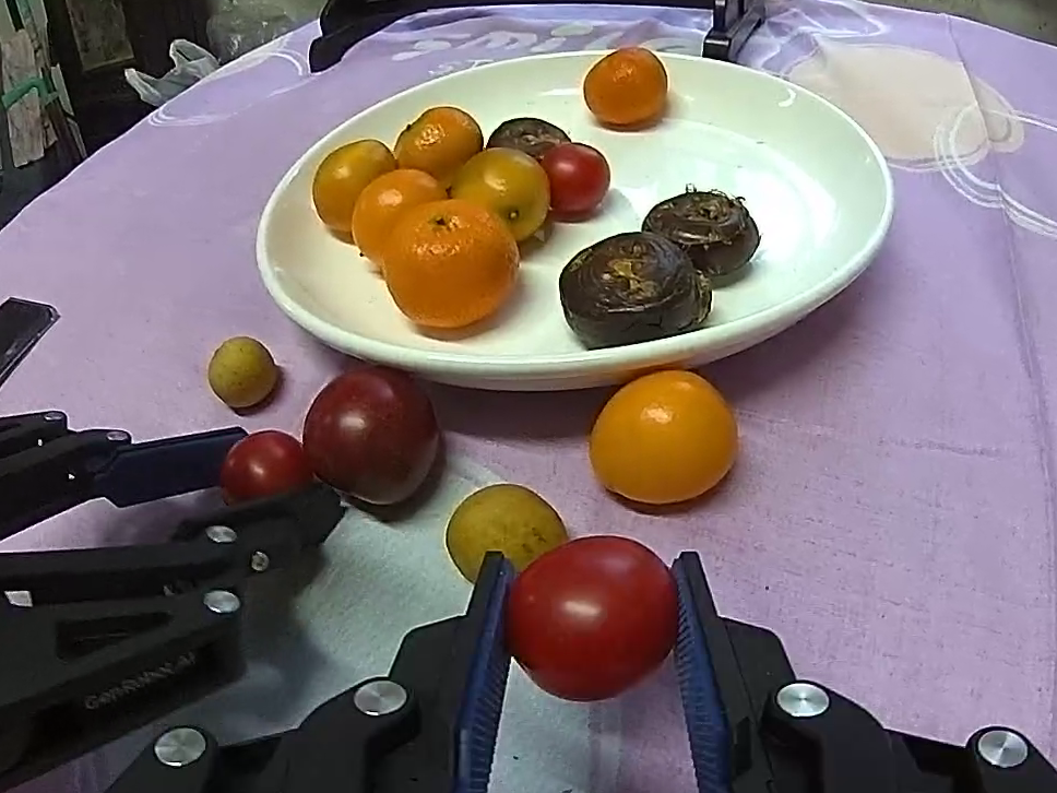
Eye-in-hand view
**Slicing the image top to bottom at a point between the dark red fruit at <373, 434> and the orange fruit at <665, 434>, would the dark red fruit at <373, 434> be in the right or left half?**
left

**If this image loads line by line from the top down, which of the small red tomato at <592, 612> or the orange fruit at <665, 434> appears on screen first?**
the orange fruit

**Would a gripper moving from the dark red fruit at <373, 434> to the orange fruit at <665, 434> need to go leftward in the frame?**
no

